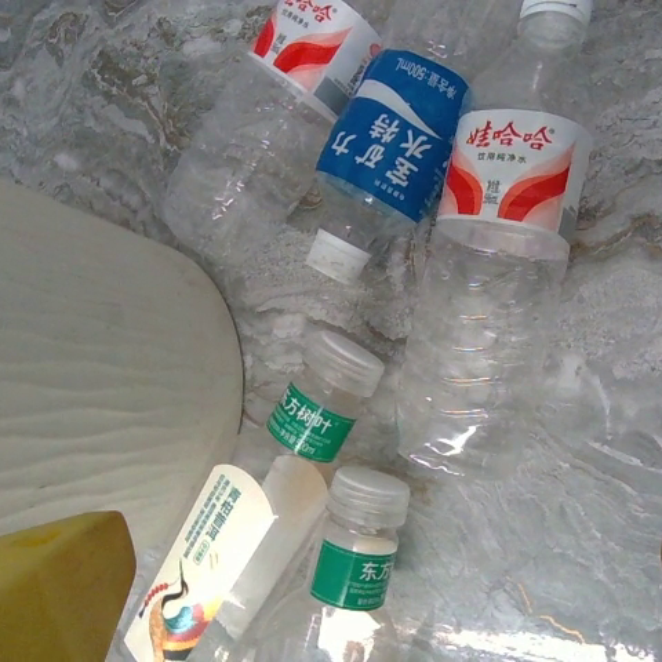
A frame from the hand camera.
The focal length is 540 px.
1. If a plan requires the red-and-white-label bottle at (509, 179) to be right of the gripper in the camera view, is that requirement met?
Yes.
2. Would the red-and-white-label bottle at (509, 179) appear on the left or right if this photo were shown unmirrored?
Right.
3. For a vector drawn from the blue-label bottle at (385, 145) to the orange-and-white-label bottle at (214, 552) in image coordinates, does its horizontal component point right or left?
Left.
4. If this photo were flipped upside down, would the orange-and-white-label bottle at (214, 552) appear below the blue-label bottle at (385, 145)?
No.
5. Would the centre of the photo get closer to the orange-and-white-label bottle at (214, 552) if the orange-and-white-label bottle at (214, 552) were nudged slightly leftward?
No.
